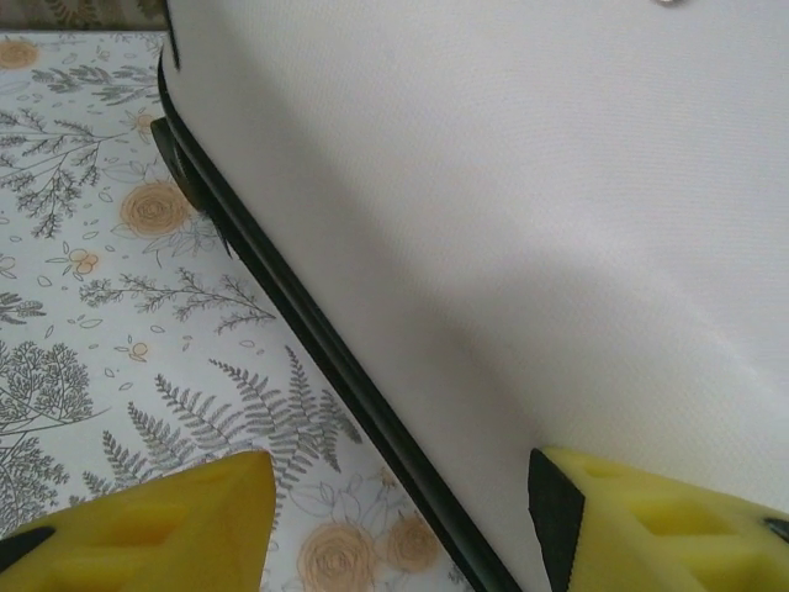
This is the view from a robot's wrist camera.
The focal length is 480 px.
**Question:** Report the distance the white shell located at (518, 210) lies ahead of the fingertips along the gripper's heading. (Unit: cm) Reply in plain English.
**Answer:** Along the gripper's pointing direction, the white shell located at (518, 210) lies ahead of the fingertips by 1.1 centimetres.

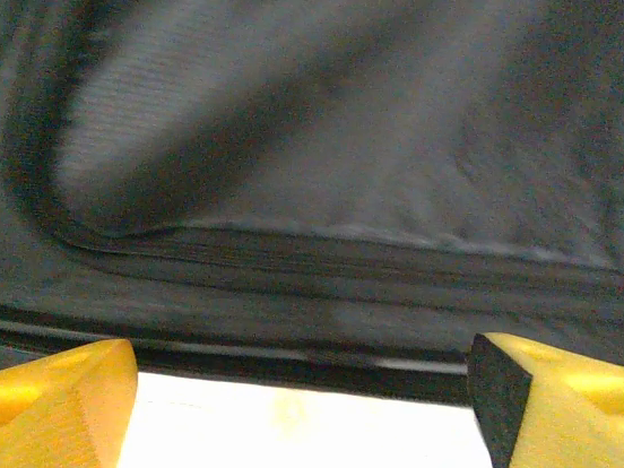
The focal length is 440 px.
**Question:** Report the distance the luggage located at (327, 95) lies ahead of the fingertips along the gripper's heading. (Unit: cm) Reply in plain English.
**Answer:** Along the gripper's pointing direction, the luggage located at (327, 95) lies ahead of the fingertips by 12.3 centimetres.

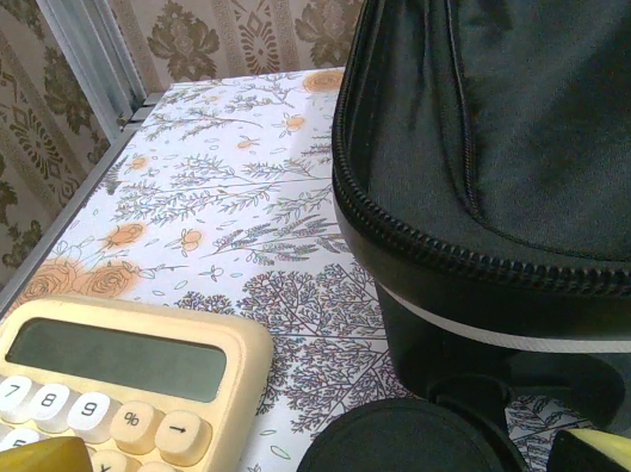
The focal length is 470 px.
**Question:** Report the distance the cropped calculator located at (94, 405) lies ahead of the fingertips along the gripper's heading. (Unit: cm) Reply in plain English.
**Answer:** Along the gripper's pointing direction, the cropped calculator located at (94, 405) lies ahead of the fingertips by 6.4 centimetres.

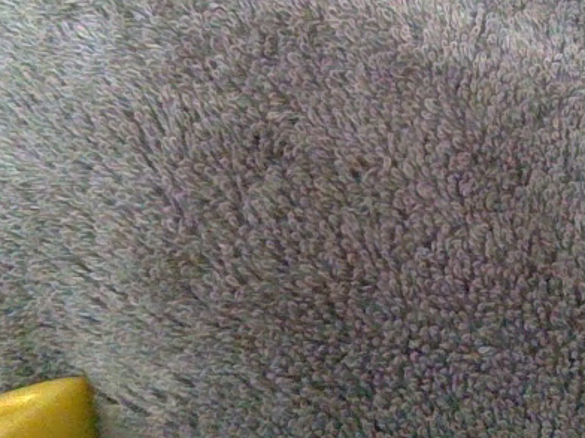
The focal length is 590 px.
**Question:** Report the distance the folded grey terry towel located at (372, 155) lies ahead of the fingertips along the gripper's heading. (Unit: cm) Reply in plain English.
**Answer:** Along the gripper's pointing direction, the folded grey terry towel located at (372, 155) lies ahead of the fingertips by 2.3 centimetres.

